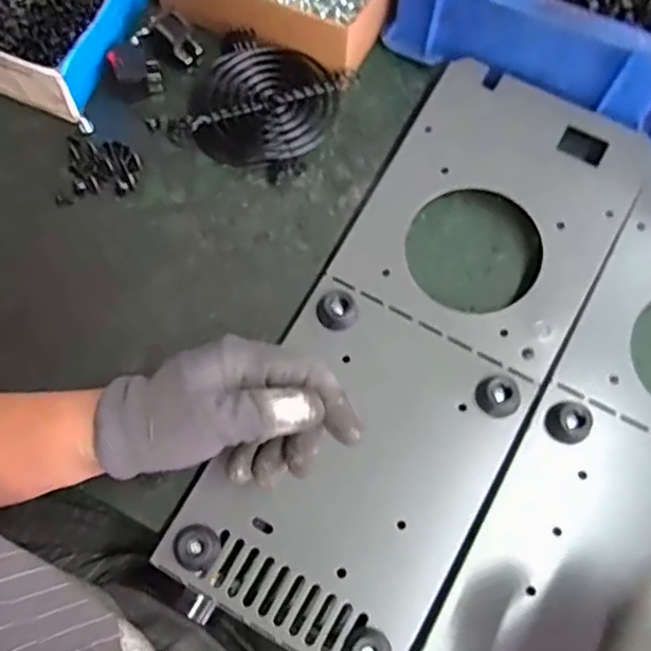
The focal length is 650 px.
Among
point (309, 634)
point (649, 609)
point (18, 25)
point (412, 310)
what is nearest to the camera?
point (649, 609)

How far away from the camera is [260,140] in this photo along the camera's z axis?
0.461 metres

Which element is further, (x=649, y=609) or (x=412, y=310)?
(x=412, y=310)

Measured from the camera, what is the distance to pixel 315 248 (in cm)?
44.6

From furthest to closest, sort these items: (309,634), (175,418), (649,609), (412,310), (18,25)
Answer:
(18,25), (412,310), (309,634), (175,418), (649,609)

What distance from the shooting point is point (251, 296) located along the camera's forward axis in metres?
0.432

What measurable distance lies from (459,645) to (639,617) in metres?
0.121

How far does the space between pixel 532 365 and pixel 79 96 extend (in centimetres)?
35.6

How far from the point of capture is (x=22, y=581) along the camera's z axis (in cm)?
29.8

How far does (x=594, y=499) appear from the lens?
0.381 m

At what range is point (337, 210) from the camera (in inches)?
17.99

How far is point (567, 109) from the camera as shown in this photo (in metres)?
0.461

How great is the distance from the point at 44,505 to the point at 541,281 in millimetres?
398

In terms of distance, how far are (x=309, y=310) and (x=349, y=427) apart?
115 millimetres

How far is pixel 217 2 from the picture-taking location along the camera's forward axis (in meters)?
0.471

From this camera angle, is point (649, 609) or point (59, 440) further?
point (59, 440)

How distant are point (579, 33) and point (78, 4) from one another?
33.0 cm

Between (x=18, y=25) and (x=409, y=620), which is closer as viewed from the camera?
(x=409, y=620)

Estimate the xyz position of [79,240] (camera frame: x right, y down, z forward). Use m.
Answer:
(-0.170, -0.057, 0.443)

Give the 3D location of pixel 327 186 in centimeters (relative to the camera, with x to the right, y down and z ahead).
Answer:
(0.0, -9.4, 46.1)

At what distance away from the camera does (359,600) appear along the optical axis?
0.354 meters

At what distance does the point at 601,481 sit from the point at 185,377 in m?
0.248

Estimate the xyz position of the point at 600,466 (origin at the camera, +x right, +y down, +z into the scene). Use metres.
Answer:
(0.160, 0.084, 0.388)
